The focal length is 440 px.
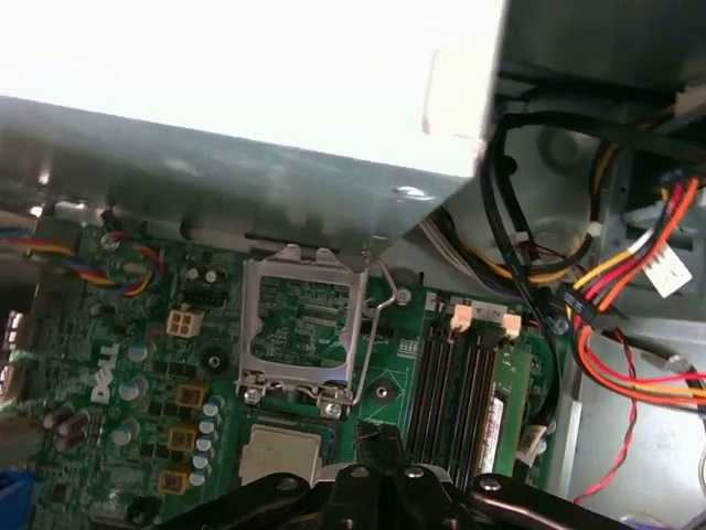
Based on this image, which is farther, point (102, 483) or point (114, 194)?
point (102, 483)

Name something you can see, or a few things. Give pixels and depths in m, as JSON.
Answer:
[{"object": "grey metal box", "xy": [221, 165], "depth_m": 0.073}, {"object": "cpu", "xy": [280, 456], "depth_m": 0.185}]

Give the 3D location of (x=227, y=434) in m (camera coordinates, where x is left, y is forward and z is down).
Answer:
(0.055, 0.192, 0.072)

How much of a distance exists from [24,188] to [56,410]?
94 mm

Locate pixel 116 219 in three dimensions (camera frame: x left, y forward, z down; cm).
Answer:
(10.0, 18.3, -2.2)

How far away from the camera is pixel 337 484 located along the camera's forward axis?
95mm

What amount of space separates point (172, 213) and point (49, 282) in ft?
0.182

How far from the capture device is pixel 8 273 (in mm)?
161

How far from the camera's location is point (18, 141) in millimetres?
85

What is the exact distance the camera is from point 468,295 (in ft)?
0.649

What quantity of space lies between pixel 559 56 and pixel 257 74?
183 mm

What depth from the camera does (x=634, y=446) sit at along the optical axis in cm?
20.7

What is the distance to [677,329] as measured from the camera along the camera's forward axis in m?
0.151

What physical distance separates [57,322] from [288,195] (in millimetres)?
160

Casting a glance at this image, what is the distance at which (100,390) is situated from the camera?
0.191m

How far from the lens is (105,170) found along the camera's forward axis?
3.97 inches

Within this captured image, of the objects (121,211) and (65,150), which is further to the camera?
(121,211)

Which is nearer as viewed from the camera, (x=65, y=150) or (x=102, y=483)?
(x=65, y=150)
